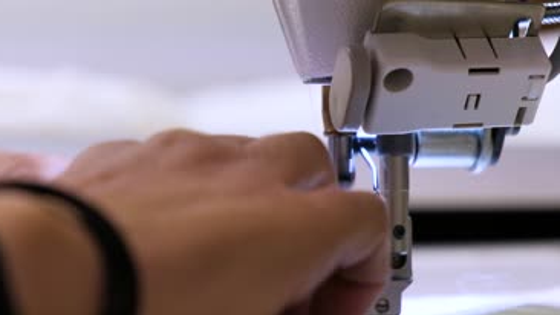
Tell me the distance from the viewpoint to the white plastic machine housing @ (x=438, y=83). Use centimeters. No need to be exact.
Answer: 45cm
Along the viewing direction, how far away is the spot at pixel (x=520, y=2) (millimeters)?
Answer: 456mm
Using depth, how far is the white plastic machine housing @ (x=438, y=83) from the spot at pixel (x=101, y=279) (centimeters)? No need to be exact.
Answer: 19cm
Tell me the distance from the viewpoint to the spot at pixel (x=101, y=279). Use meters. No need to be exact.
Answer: 0.30m
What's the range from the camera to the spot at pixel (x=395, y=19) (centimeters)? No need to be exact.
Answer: 46cm
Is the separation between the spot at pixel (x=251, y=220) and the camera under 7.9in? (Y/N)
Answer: N
